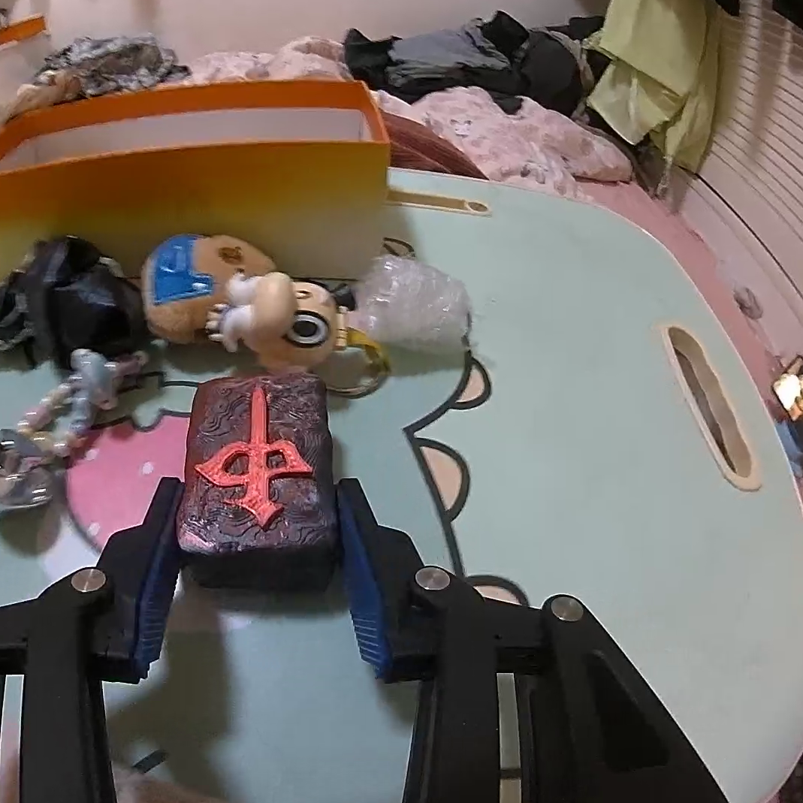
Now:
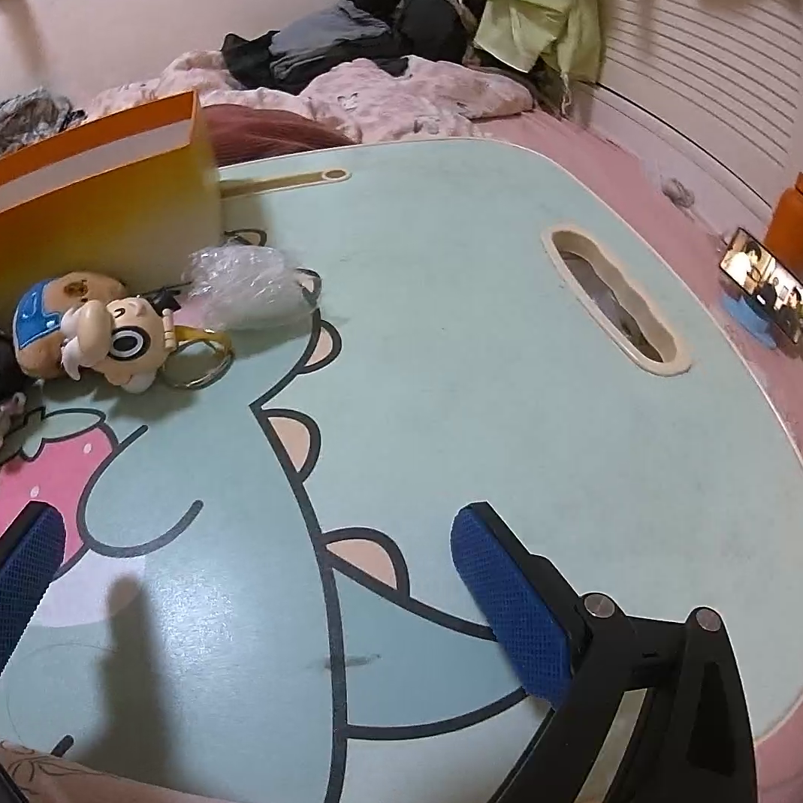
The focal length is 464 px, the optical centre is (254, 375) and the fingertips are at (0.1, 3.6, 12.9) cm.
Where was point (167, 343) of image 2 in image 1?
[339, 342]
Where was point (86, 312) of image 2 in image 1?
[270, 285]
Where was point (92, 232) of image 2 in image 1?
[243, 199]
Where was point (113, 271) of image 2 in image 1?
[263, 246]
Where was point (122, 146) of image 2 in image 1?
[281, 120]
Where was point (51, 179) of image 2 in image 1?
[198, 132]
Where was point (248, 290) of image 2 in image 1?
[424, 311]
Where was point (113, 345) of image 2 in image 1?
[292, 327]
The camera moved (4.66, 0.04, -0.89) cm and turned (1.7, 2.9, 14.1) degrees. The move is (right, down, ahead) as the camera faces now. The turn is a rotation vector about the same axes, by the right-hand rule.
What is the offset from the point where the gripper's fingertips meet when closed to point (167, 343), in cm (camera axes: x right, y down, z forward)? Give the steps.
Match in image 1: (339, 342)
Lens distortion: small
With the camera's turn undone = (339, 342) rotated by (-1.7, -2.9, -14.1) degrees = (306, 339)
Shift in x = 306 − 167 = 139 px
Pixels from centre = 306 − 254 = 52 px
Depth = (focal length × move right − pixels from centre × move ahead) / shift = (464 × 4.66 − 52 × (-0.89)) / 139 = (2162.24 − (-46.28)) / 139 = 2208.52 / 139 = 15.9 cm
Right of the camera = (x − centre x) × depth / focal length = (167 − 254) × 15.9 / 464 = -3.0 cm
Down from the camera = (y − centre y) × depth / focal length = (343 − 375) × 15.9 / 464 = -1.1 cm
Offset = (right, down, depth) − fingertips = (-3.0, -1.1, 15.9) − (0.1, 3.6, 12.9) = (-3.1, -4.7, 3.0) cm
If I closed now, would that point be between the fingertips? no
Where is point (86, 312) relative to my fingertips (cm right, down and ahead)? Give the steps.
Match in image 1: (270, 285)
Lens distortion: small
With the camera's turn undone = (270, 285) rotated by (-1.7, -2.9, -14.1) degrees = (226, 301)
Shift in x = 226 − 86 = 140 px
Pixels from centre = 226 − 254 = -28 px
Depth = (focal length × move right − pixels from centre × move ahead) / shift = (464 × 4.66 − (-28) × (-0.89)) / 140 = (2162.24 − 24.92) / 140 = 2137.32 / 140 = 15.3 cm
Right of the camera ≈ -5.8 cm
Down from the camera ≈ -2.2 cm
Offset = (right, down, depth) − fingertips = (-5.8, -2.2, 15.3) − (0.1, 3.6, 12.9) = (-5.9, -5.8, 2.4) cm
If I closed now, would that point be between the fingertips? no
